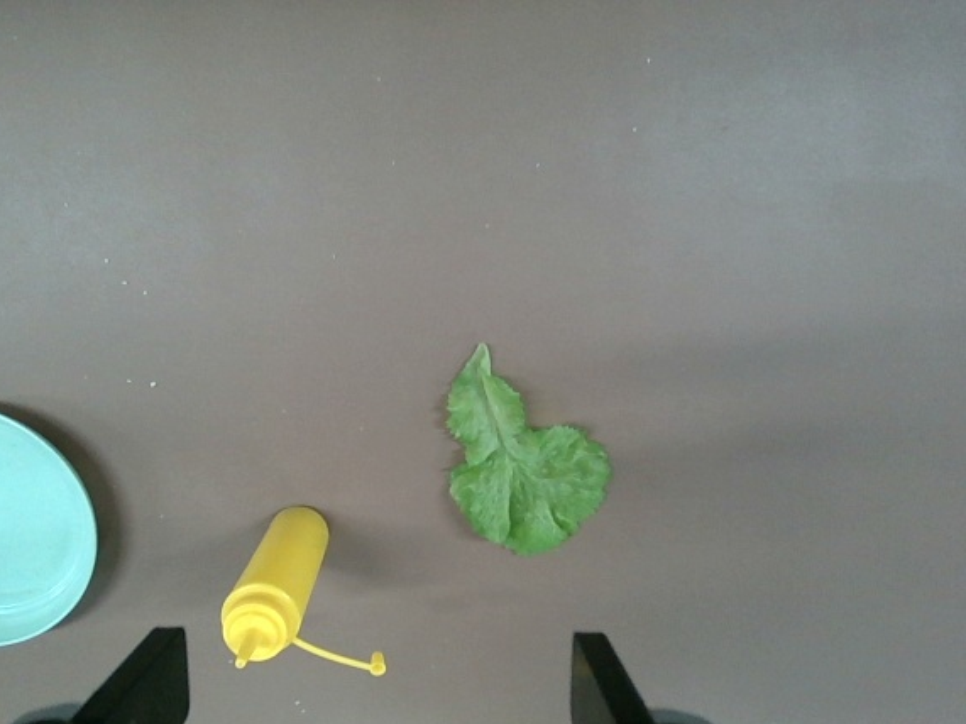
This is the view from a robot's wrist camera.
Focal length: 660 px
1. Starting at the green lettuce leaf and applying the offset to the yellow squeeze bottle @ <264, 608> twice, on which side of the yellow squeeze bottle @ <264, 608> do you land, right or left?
Left
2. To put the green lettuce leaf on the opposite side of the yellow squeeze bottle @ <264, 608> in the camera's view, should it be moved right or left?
Left
